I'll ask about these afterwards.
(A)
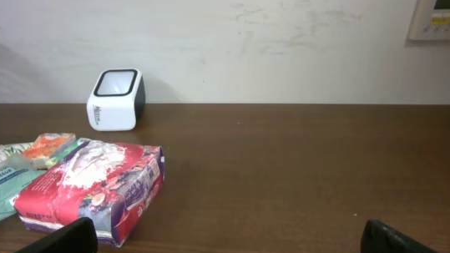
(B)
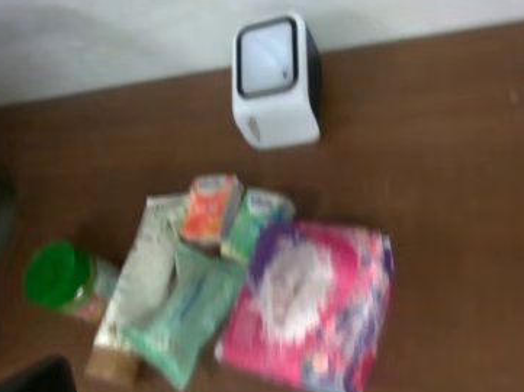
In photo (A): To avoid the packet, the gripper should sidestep right.
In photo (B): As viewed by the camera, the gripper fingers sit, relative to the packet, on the right.
